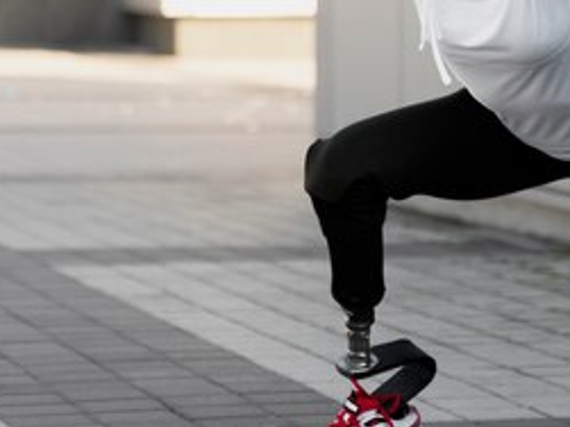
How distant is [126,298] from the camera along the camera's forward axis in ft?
31.7

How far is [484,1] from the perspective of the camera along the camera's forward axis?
568 cm

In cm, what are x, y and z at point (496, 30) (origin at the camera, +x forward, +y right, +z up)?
(564, 43, 37)

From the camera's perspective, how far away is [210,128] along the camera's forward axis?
1770 cm

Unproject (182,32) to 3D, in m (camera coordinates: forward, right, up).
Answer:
(25.48, -0.94, 1.66)

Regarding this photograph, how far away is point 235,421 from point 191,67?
56.1 ft

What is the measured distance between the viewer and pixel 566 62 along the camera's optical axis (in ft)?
18.8

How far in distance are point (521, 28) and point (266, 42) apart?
19.6m

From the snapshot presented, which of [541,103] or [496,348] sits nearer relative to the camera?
[541,103]

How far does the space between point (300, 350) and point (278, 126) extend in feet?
31.2

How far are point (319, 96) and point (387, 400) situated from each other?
7.65m

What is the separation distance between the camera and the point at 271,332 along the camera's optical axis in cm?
881

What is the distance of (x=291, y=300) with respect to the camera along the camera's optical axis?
962cm

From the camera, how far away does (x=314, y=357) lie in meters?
8.28

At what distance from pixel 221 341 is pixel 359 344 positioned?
2.40 m

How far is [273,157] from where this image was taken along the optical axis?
1550 cm

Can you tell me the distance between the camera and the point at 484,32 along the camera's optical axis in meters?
5.65

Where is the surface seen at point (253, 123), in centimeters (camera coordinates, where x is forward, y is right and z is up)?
(1803, -21, 58)

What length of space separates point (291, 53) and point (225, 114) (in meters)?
6.50
